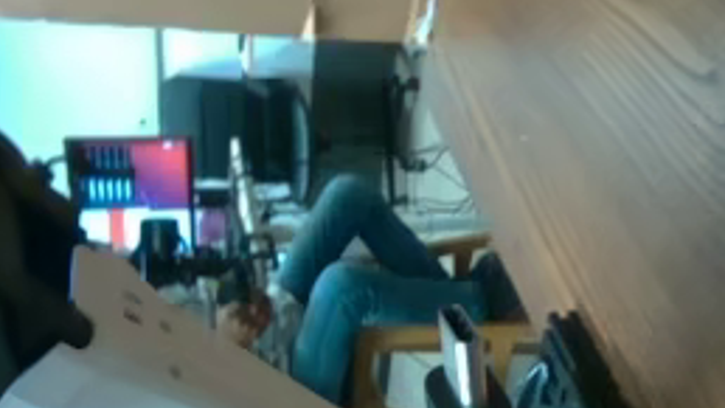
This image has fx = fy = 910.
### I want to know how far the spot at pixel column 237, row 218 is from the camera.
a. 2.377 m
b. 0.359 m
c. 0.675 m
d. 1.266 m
a.

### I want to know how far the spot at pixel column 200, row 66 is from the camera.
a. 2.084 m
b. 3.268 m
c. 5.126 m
b.

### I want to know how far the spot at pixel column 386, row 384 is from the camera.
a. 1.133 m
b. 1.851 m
b.

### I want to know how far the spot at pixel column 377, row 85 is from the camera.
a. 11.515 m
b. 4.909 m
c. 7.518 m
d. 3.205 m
d.

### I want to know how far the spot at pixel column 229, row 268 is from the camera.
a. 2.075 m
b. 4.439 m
a.

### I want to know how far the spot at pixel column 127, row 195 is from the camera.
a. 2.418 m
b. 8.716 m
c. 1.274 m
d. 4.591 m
a.

